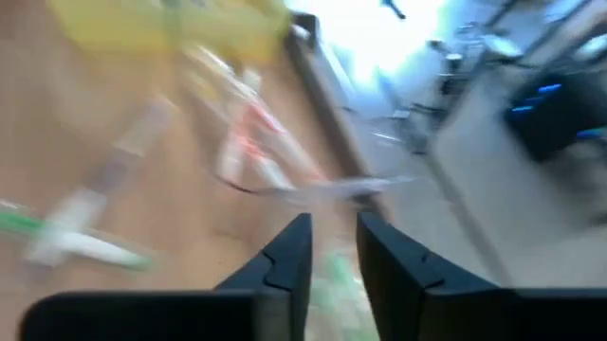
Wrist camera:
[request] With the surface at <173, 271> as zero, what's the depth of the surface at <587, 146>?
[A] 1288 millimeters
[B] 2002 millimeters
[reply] [B]
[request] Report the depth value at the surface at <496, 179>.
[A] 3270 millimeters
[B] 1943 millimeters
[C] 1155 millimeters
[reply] [B]
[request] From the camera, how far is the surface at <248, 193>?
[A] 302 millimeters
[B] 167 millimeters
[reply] [A]
